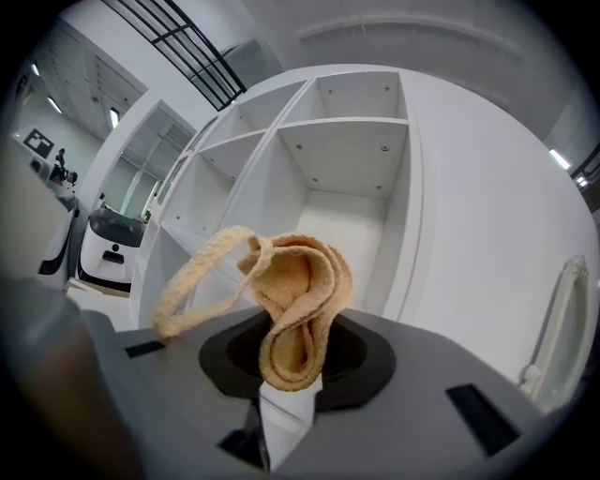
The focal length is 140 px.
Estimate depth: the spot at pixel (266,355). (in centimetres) around 7.6 centimetres
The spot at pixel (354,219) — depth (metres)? around 0.383 metres
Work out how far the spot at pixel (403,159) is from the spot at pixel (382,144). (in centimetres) around 5.1 centimetres
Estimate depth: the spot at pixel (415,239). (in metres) around 0.114 metres
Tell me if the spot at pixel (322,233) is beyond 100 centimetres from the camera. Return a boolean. false
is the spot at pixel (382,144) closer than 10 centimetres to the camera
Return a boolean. false
